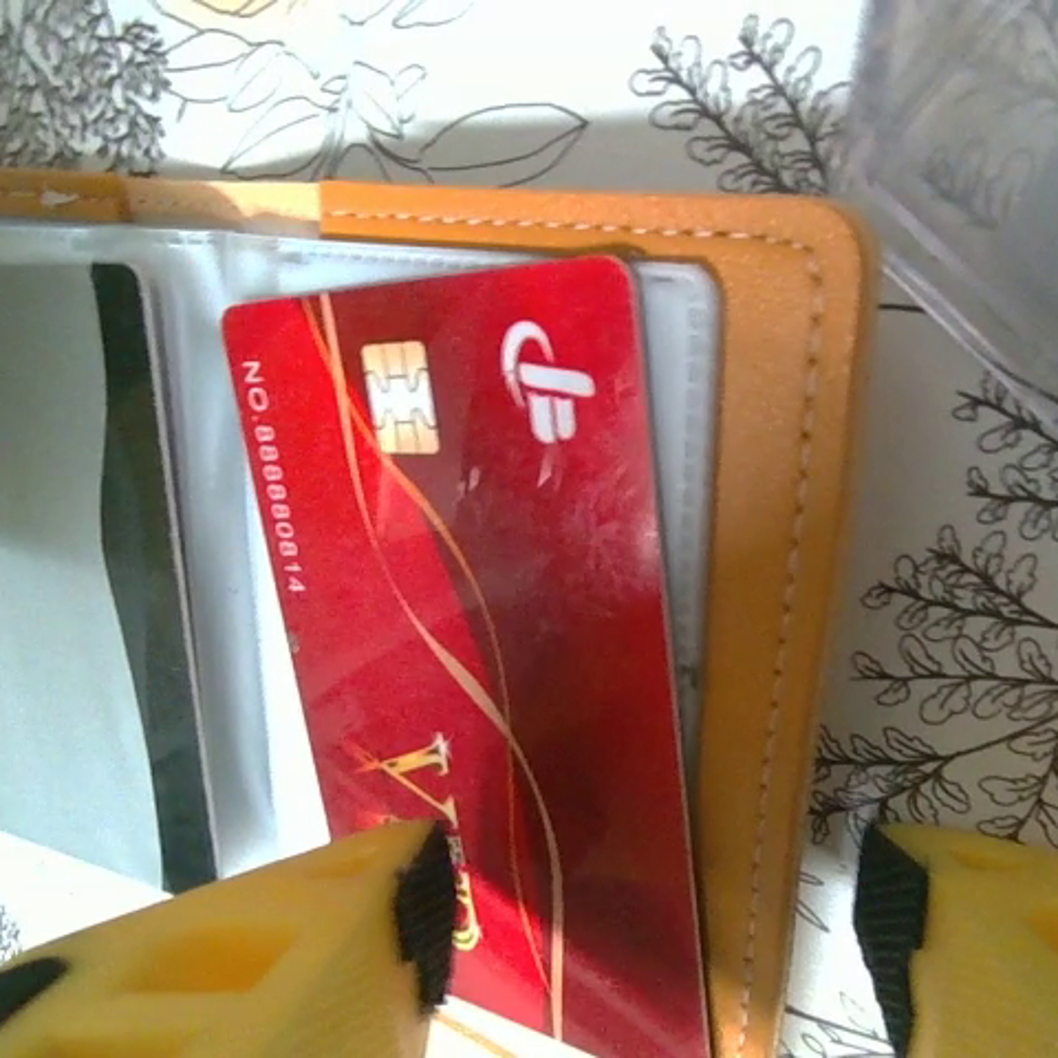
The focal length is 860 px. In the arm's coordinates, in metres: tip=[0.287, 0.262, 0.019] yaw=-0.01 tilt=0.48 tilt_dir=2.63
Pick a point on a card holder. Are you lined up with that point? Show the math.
Card holder: at (785, 258)
Going straight down, the gripper lands at: (663, 856)
Offset right in the picture ≈ 0.014 m
Offset up in the picture ≈ 0.061 m
Picture right, in the arm's axes = (cos(yaw), sin(yaw)) = (cos(-0.01), sin(-0.01)) = (1.000, -0.010)
Picture up, in the arm's axes = (-sin(yaw), cos(yaw)) = (0.010, 1.000)
Move = offset right × picture right + offset up × picture up = 0.014 × (1.000, -0.010) + 0.061 × (0.010, 1.000) = (0.015, 0.061) m
Target = tip + move = (0.287, 0.262) + (0.015, 0.061) = (0.302, 0.323) m
Distance to move = √(0.015² + 0.061²) = 0.063 m
Lined up (within 0.02 m)? 0.063 ≥ 0.02, so no
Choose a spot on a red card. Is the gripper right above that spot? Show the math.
Red card: at (448, 430)
Going straight down, the gripper lands at: (663, 856)
Offset right in the picture ≈ -0.017 m
Offset up in the picture ≈ 0.047 m
Picture right, in the arm's axes = (cos(yaw), sin(yaw)) = (cos(-0.01), sin(-0.01)) = (1.000, -0.010)
Picture up, in the arm's axes = (-sin(yaw), cos(yaw)) = (0.010, 1.000)
Move = offset right × picture right + offset up × picture up = -0.017 × (1.000, -0.010) + 0.047 × (0.010, 1.000) = (-0.017, 0.047) m
Target = tip + move = (0.287, 0.262) + (-0.017, 0.047) = (0.270, 0.309) m
Distance to move = √((-0.017)² + 0.047²) = 0.050 m
Lined up (within 0.02 m)? 0.050 ≥ 0.02, so no
